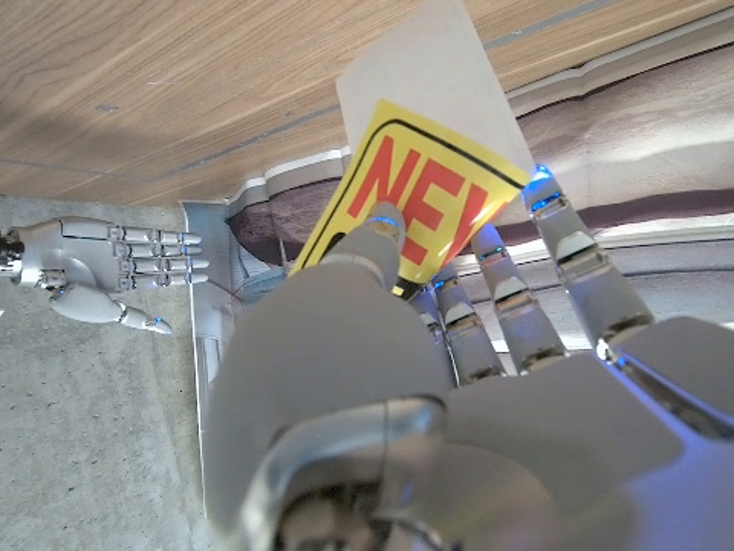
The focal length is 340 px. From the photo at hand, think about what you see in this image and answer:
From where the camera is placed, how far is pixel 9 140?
537 millimetres

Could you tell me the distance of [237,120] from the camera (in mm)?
568

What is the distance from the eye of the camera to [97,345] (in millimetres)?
870

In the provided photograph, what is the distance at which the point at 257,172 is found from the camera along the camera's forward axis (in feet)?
2.76

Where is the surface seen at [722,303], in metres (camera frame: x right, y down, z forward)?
(0.550, 0.040, 0.475)

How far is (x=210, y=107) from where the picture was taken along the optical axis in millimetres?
518

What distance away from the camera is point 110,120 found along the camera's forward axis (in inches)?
20.43

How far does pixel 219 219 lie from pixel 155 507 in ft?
2.40

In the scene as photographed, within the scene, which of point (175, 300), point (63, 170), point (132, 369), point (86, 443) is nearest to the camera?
point (63, 170)

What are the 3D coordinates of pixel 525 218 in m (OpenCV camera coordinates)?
(0.264, -0.087, 0.543)

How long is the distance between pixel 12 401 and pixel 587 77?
1185mm

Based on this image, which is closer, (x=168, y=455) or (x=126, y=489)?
(x=126, y=489)

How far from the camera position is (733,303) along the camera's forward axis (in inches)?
18.44

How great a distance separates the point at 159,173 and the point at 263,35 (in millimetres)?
505

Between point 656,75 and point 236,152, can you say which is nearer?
point 656,75

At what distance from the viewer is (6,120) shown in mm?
487

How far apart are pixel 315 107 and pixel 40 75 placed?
312mm

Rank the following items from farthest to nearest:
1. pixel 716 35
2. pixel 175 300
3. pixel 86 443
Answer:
pixel 175 300, pixel 86 443, pixel 716 35

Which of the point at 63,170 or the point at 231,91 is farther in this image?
the point at 63,170

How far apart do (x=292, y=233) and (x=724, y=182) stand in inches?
30.03

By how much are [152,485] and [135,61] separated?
3.101 feet

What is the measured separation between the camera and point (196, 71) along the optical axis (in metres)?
0.43

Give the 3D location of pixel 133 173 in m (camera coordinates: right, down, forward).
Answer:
(-0.469, -0.188, 0.745)
